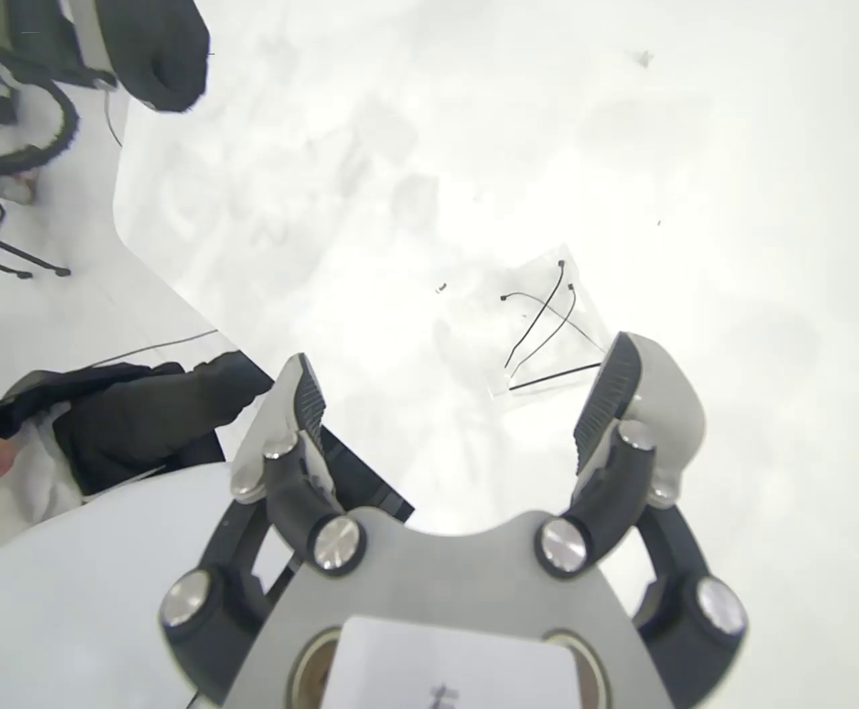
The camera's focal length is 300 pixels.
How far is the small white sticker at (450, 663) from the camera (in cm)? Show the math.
Actual span ≈ 3.6 cm
Endpoints: (332, 663), (576, 663)
Span in the image = 576 - 332 = 244 px
Depth = focal length · actual span / span in the image = 300 · 3.6 / 244 = 4.4 cm
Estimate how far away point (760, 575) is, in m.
0.214
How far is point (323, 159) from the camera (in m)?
0.291
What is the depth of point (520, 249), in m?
0.241
